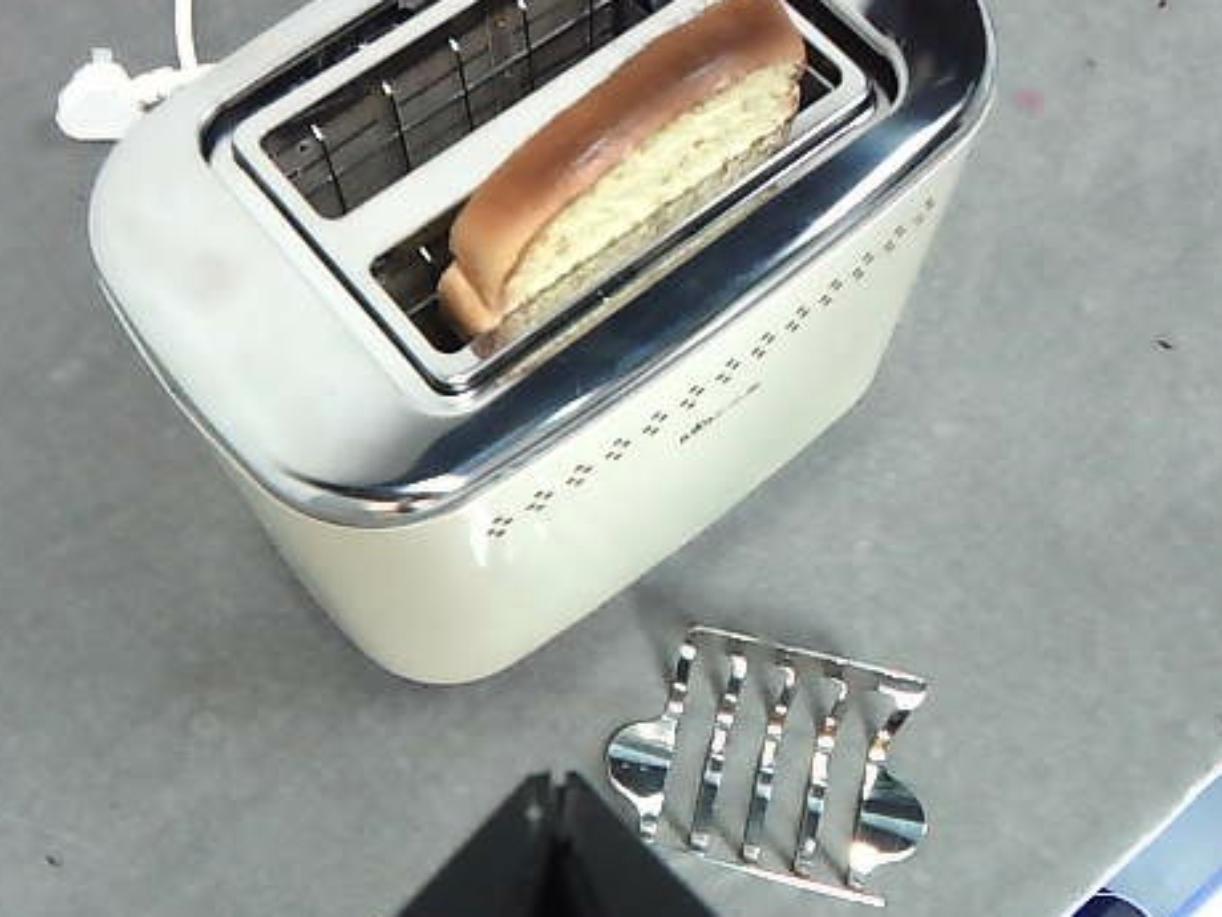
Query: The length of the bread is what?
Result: 10.6 centimetres
